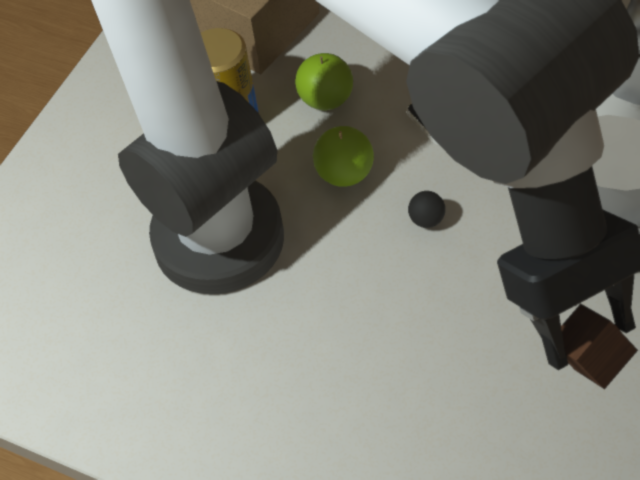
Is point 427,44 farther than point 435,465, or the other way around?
point 435,465

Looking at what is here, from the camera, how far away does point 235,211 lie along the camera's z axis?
1396 millimetres

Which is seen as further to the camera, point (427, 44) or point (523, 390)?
point (523, 390)

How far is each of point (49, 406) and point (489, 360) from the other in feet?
1.454

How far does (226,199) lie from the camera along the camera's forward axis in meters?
1.352

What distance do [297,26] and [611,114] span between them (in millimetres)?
519

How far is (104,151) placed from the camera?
5.170 feet

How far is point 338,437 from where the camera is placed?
133.3 centimetres

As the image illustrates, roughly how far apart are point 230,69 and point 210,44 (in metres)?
0.040

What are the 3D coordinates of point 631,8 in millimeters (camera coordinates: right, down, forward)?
(270, -200, 1191)

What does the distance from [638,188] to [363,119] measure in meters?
0.374

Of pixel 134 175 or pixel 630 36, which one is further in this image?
pixel 134 175

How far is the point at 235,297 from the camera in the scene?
1441 millimetres

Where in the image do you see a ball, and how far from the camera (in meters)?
(426, 209), 1.441 meters

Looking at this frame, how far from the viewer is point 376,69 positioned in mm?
1612

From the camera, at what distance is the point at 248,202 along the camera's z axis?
4.680 feet

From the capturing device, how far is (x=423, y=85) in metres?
0.928

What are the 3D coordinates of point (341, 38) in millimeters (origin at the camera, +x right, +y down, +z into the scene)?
(26, -241, 1647)
